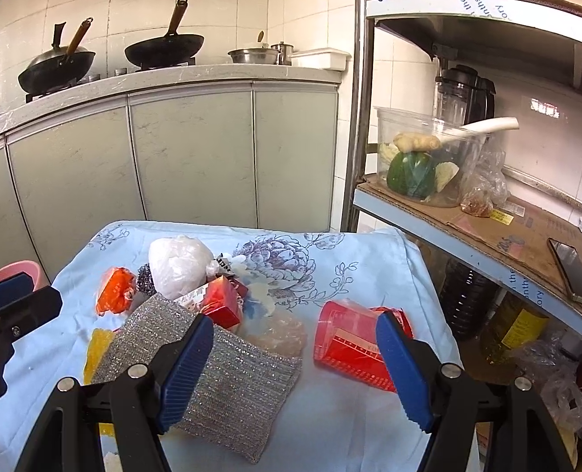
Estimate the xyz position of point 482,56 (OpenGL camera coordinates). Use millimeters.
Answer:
(510, 489, -478)

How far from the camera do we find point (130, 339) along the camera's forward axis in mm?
144

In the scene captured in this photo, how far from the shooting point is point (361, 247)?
35.8 centimetres

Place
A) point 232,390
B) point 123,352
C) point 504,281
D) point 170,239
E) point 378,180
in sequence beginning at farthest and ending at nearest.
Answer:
point 378,180 → point 504,281 → point 170,239 → point 232,390 → point 123,352

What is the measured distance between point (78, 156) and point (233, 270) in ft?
2.005

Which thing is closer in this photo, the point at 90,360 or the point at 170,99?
the point at 90,360

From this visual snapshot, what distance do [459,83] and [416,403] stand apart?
672 millimetres

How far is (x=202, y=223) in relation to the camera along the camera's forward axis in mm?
889

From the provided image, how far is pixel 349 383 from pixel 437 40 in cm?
78.9

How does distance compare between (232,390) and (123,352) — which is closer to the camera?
(123,352)

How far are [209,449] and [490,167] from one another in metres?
0.604

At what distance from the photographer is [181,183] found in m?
0.787

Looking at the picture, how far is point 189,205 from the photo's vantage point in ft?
2.743

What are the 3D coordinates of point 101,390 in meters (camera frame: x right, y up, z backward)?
(-0.062, -0.050, -0.062)

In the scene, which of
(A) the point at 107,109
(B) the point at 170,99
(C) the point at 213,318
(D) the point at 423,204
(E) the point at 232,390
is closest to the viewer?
(E) the point at 232,390

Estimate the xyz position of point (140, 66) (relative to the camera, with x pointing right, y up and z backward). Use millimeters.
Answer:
(-541, 616, -737)

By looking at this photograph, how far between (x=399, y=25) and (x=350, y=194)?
1.265 ft

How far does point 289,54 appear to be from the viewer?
971mm

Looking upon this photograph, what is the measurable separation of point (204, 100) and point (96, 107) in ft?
1.065

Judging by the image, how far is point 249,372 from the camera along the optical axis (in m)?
0.169

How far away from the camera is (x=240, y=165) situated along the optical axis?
2.900ft

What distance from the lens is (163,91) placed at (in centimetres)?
63.2
